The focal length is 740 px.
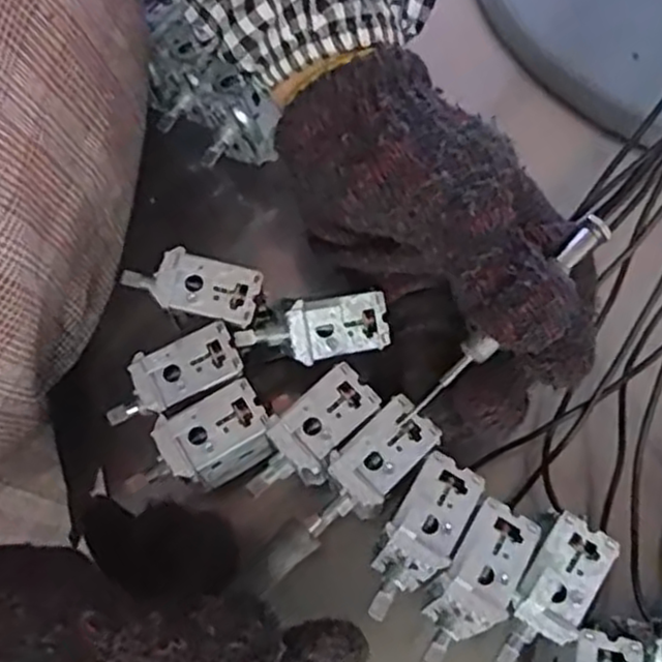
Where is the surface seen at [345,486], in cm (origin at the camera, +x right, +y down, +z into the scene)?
(0.5, 5.3, 25.2)

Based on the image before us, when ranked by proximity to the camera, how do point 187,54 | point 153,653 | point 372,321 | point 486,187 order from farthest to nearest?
point 187,54 → point 372,321 → point 486,187 → point 153,653

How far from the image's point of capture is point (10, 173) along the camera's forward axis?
0.212 m

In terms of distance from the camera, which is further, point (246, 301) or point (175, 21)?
point (175, 21)

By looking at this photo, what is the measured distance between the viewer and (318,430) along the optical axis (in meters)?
0.260

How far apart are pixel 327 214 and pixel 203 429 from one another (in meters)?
0.093

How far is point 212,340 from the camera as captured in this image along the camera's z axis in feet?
0.896

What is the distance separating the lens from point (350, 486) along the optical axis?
0.826 feet

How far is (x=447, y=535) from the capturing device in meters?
0.246

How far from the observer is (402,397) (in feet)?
0.868

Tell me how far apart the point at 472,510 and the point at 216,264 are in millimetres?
130

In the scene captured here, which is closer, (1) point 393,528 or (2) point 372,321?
(1) point 393,528

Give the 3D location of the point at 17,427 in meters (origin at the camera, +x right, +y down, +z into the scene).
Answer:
(-0.110, 0.034, 0.261)

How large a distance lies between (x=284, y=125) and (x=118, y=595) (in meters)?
0.174

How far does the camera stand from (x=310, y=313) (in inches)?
10.52

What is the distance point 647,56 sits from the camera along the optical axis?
0.369 meters

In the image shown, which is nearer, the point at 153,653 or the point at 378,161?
the point at 153,653

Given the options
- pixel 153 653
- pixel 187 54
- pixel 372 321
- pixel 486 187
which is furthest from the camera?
pixel 187 54

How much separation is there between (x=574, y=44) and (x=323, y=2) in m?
0.174

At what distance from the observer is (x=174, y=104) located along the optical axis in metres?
0.328

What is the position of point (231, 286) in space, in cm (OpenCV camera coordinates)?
(-3.8, -1.7, 28.1)

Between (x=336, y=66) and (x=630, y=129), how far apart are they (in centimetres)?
17.1

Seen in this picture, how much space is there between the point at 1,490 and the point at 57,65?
21.4 centimetres
